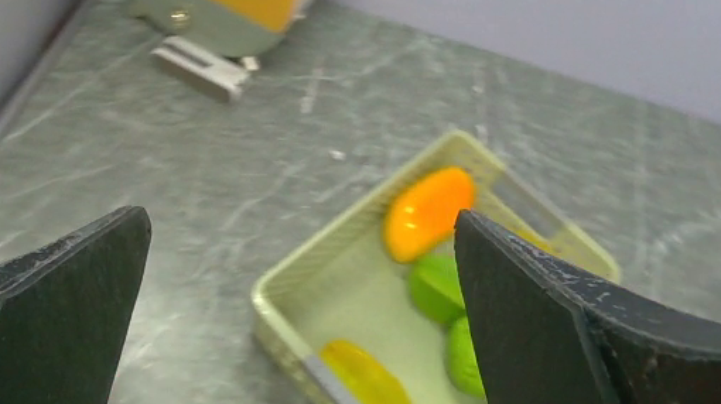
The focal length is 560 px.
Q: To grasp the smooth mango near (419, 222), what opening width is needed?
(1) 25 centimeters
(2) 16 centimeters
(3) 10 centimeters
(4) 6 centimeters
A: (4) 6 centimeters
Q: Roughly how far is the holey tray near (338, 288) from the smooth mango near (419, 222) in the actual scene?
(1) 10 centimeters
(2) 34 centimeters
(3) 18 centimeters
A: (1) 10 centimeters
